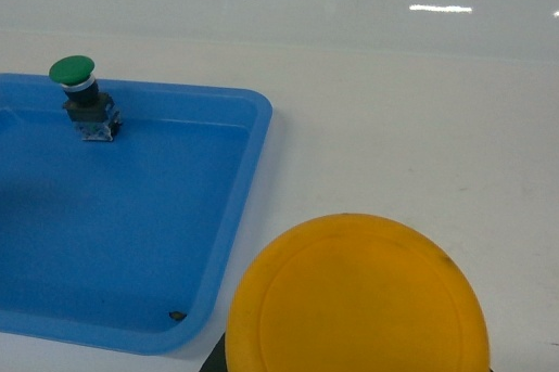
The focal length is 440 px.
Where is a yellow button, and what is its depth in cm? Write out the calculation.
Position in the image: (358, 333)
Edge pixels: (226, 330), (486, 330)
Apparent span = 486 - 226 = 260 px
Real span ~ 3.9 cm
Distance = focal length * real span / apparent span = 440 * 3.9 / 260 = 6.6 cm
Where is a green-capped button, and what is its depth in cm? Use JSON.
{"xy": [73, 69], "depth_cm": 37.1}
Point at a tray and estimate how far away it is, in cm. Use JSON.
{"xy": [103, 242], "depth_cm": 34.6}
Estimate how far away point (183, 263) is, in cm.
33.0
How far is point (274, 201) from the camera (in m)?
0.370
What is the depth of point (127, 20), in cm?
56.2
